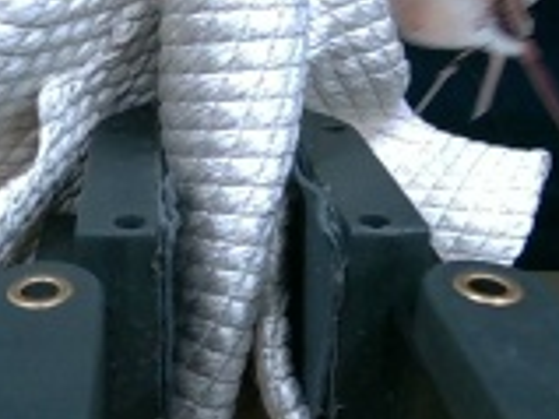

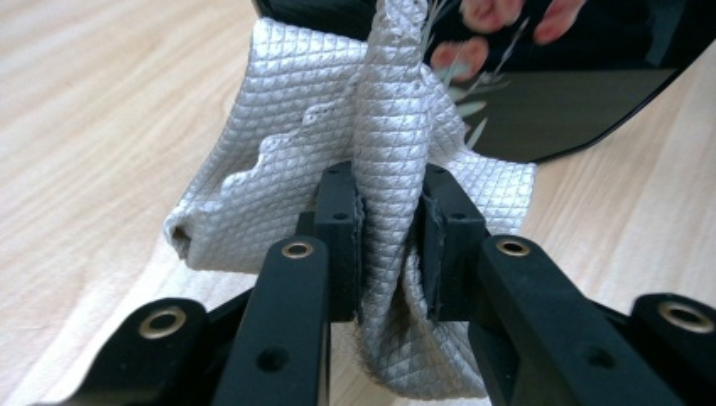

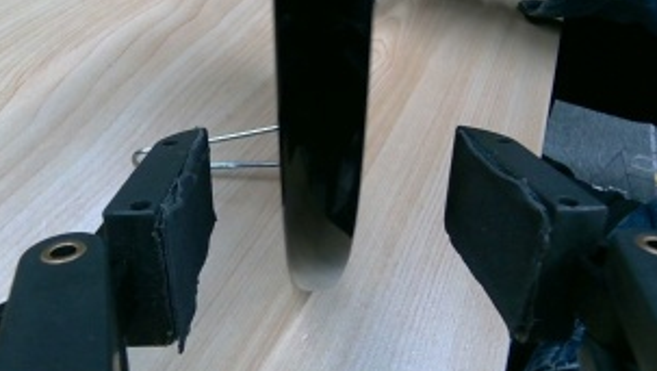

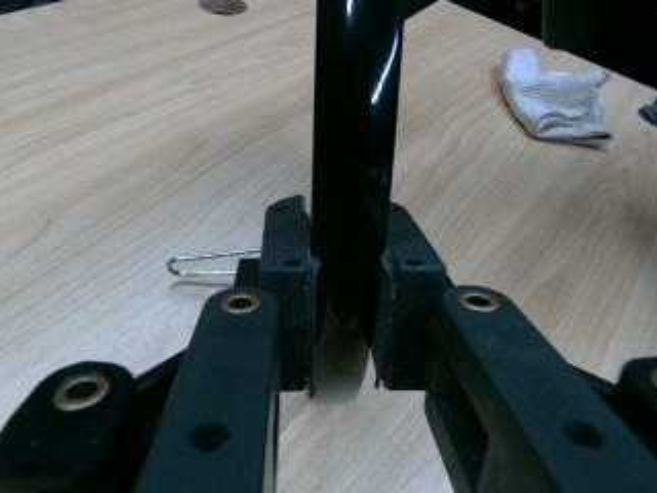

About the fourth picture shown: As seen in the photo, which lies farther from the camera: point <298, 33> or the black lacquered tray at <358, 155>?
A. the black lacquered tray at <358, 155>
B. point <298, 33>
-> B.
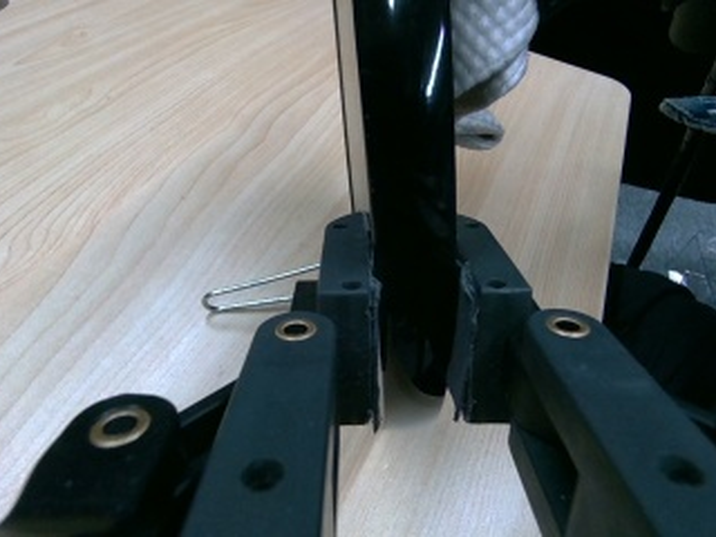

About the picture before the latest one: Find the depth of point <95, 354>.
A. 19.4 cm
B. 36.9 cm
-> A.
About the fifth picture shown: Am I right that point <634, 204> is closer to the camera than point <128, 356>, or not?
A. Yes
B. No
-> B.
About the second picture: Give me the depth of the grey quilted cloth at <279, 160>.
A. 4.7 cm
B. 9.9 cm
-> B.
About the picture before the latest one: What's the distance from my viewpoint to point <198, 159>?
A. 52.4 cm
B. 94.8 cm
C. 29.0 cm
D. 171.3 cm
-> C.
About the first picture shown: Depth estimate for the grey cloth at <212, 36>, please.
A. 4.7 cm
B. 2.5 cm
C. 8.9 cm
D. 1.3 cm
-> C.
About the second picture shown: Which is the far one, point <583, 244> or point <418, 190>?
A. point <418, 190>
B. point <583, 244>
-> B.
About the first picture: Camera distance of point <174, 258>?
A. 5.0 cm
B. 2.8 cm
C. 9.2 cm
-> C.
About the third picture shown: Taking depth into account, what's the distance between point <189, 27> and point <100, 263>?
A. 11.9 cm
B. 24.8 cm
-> B.
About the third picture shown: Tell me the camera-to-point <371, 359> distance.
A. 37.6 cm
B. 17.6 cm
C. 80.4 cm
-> B.
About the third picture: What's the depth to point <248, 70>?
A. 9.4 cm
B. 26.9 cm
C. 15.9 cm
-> B.
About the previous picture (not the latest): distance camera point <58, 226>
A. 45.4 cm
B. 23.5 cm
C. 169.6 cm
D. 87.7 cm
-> B.
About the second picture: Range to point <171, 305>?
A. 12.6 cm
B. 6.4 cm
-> B.
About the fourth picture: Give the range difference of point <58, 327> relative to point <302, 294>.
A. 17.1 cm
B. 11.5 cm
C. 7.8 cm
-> B.
